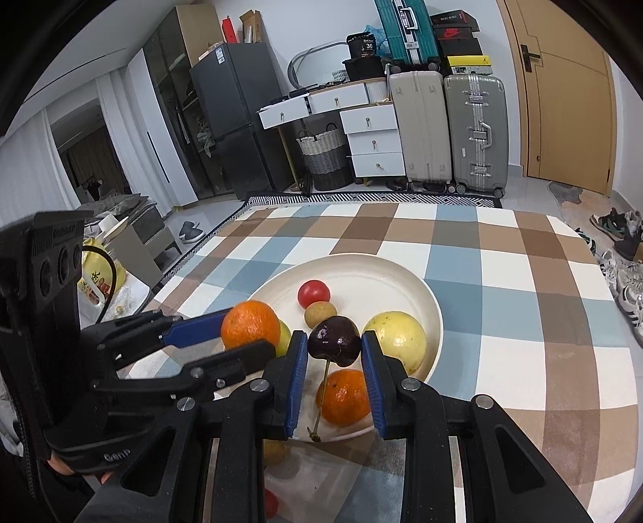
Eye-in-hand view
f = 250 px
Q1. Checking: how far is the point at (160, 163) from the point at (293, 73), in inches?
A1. 78.8

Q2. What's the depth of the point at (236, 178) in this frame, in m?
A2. 2.082

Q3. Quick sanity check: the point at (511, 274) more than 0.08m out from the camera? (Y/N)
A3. Y

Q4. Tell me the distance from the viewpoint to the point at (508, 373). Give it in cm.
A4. 13.2

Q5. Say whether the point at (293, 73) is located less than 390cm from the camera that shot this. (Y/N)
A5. Y

